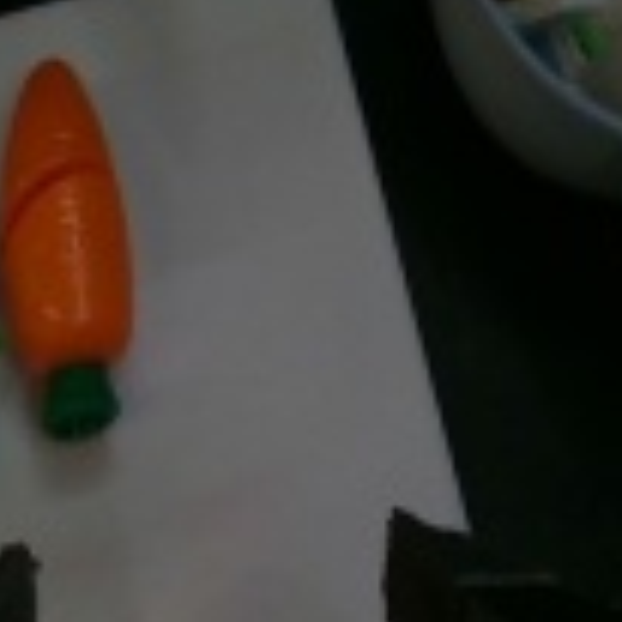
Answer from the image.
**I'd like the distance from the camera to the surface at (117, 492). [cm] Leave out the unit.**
25.4

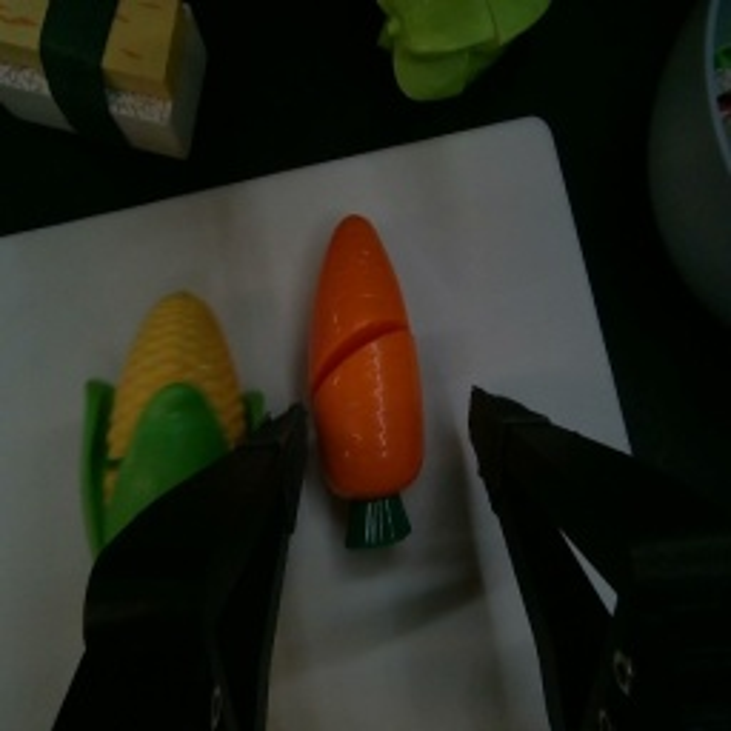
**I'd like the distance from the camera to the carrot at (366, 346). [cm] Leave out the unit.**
13.1

